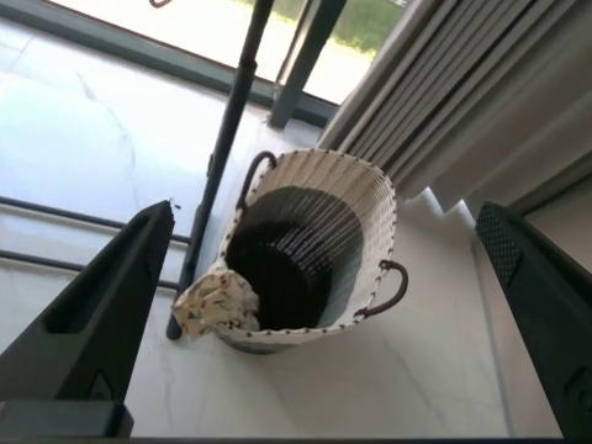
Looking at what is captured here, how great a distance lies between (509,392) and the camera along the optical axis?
1323mm

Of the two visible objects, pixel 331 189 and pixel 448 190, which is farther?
pixel 448 190

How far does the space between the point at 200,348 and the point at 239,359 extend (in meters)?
0.11

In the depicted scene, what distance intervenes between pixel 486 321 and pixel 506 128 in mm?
687

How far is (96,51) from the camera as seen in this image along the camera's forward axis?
137.2 centimetres

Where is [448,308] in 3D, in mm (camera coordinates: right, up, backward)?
(546, -311, -1425)

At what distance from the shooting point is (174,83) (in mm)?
1430

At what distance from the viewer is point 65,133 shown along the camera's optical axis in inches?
47.15

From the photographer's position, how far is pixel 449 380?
1.29 meters

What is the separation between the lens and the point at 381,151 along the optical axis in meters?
1.35

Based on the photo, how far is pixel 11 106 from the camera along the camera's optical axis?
1.18 m

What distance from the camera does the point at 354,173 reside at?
98.7 cm

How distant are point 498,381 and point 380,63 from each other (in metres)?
1.12

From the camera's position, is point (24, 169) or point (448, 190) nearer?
point (24, 169)

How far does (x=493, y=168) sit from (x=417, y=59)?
551mm

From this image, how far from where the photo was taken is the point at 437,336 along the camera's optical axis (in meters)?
1.35

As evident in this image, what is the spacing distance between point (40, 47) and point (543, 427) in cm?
200.0

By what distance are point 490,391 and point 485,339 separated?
0.575 ft

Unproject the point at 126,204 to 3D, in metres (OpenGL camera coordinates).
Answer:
(-0.495, 0.052, -1.168)

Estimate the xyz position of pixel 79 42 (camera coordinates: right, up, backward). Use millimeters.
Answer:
(-740, 615, -1355)
